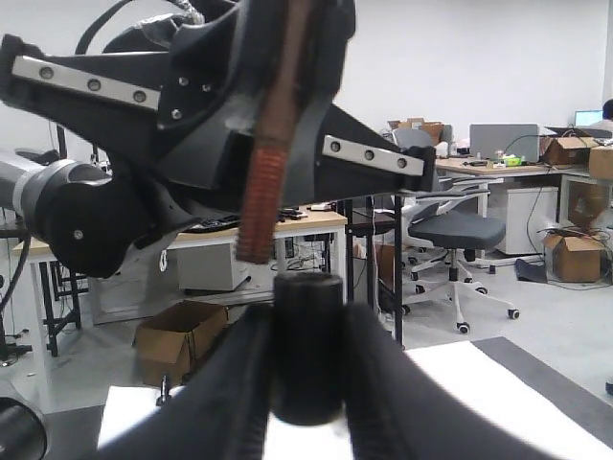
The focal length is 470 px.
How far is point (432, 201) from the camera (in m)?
2.55
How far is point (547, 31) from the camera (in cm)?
468.6
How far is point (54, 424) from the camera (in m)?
0.65
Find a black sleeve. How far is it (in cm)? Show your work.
Location: (306, 335)
Opposite edges: (307, 272), (307, 425)
Size in pixels = 425 − 272 = 153 px
Real size ≈ 3.4 cm
Distance = focal length × real size / size in pixels = 470 × 3.4 / 153 = 10.4 cm
